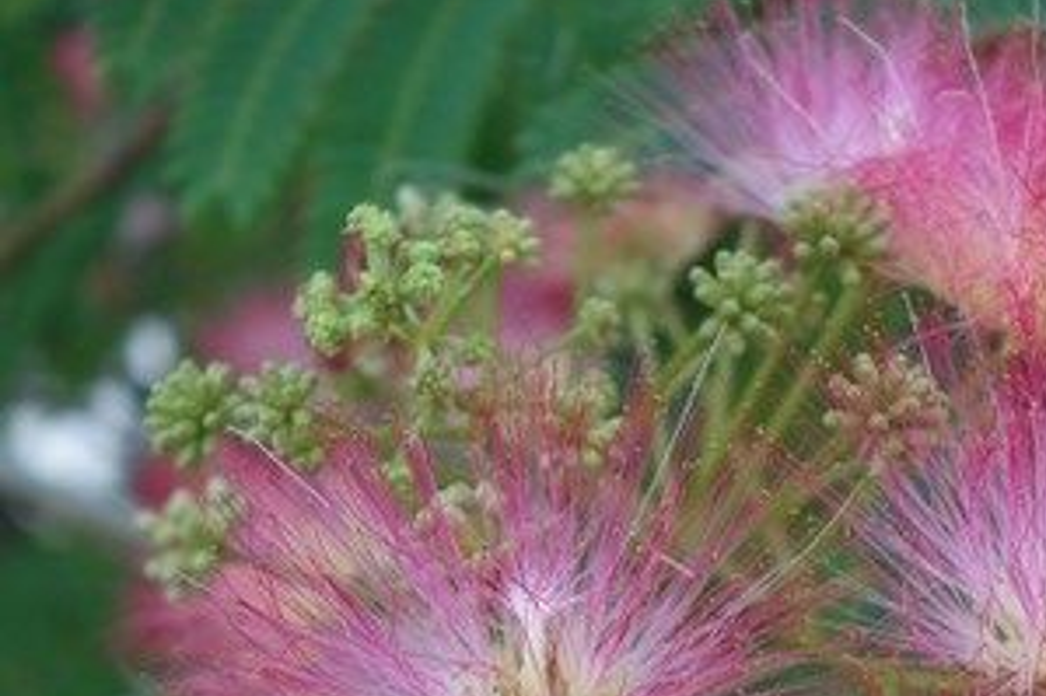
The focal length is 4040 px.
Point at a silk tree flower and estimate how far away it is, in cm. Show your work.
Location: (491, 662)
Endpoints: (190, 662), (778, 676)
Size in pixels = sqrt((778 - 190)**2 + (676 - 662)**2) = 588 px
Actual size ~ 4.7 cm
Depth = focal length * actual size / size in pixels = 4040 * 4.7 / 588 = 32.3 cm
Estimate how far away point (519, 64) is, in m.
0.456
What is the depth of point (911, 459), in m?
0.330
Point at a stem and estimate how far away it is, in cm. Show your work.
Location: (816, 354)
Endpoints: (771, 438), (862, 278)
Size in pixels = sqrt((862 - 771)**2 + (438 - 278)**2) = 184 px
Actual size ~ 1.6 cm
Depth = focal length * actual size / size in pixels = 4040 * 1.6 / 184 = 35.1 cm
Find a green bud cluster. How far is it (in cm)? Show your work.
Location: (407, 267)
Endpoints: (302, 327), (519, 215)
Size in pixels = sqrt((519 - 302)**2 + (327 - 215)**2) = 244 px
Actual size ~ 2.1 cm
Depth = focal length * actual size / size in pixels = 4040 * 2.1 / 244 = 34.8 cm
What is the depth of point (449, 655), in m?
0.323
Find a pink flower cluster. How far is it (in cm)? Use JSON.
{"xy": [886, 599], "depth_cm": 32.4}
